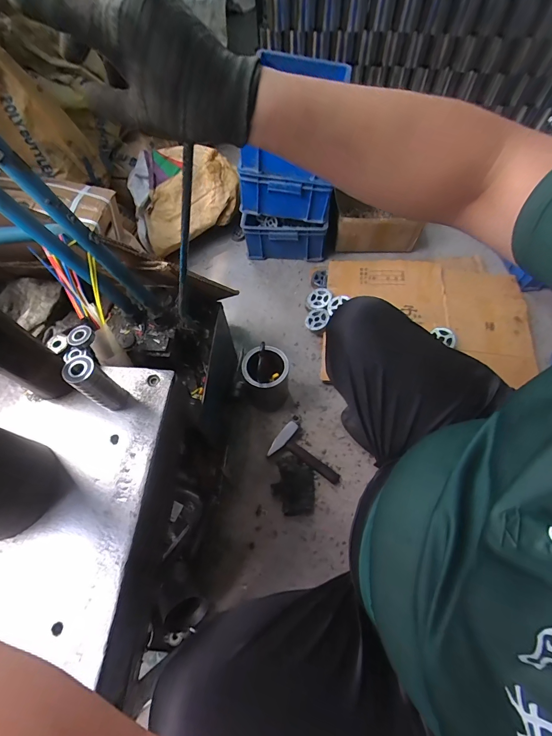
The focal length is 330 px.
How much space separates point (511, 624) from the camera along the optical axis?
0.215 metres

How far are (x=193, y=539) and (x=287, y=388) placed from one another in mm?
466

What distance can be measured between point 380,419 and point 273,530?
1.512 feet

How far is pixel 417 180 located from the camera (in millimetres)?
327

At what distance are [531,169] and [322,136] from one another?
0.620 ft

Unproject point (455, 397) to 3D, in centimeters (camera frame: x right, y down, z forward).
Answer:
(28.7, 4.8, 53.2)

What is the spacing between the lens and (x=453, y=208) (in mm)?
334

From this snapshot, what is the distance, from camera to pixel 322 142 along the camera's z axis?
30.9 cm

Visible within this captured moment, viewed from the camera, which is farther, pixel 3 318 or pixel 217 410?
pixel 217 410

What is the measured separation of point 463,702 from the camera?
21.9 centimetres

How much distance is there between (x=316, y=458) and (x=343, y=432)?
0.108 metres

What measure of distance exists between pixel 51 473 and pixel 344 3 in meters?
1.749

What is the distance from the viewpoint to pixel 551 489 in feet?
0.776

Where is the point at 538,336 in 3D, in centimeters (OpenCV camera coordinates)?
(86.1, -10.5, 108.9)

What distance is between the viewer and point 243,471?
891 mm

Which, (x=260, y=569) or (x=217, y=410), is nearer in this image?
(x=260, y=569)

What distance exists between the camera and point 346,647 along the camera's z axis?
0.386m

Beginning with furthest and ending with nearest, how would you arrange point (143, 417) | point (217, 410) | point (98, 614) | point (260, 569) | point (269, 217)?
point (269, 217)
point (217, 410)
point (260, 569)
point (143, 417)
point (98, 614)

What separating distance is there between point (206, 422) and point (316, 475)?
33.2cm

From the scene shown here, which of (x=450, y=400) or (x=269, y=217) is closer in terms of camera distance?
(x=450, y=400)

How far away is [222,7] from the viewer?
1385mm

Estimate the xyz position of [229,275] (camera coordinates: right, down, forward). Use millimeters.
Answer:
(-176, -346, 1243)

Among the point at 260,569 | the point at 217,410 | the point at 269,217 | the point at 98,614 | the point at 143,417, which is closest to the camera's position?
the point at 98,614
